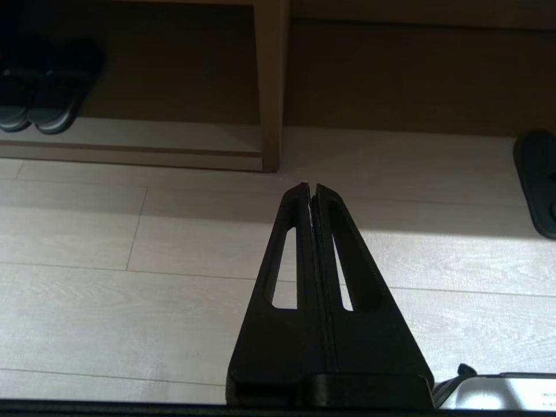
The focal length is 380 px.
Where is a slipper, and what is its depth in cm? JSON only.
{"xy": [72, 76], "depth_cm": 86.8}
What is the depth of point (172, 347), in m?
0.713
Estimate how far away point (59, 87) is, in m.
0.854
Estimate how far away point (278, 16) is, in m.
0.534
